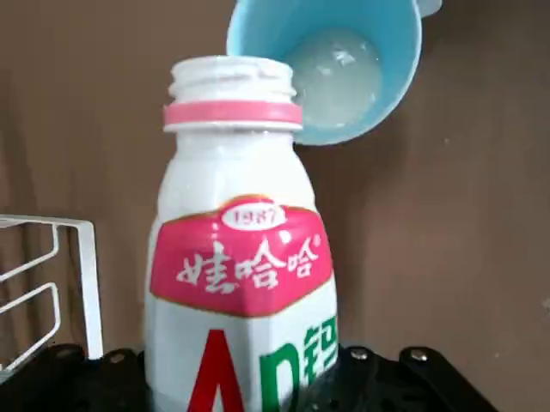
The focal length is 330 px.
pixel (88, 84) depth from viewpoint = 24.9 cm
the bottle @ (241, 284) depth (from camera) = 7.4 cm
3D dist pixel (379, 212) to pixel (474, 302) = 8.4 cm
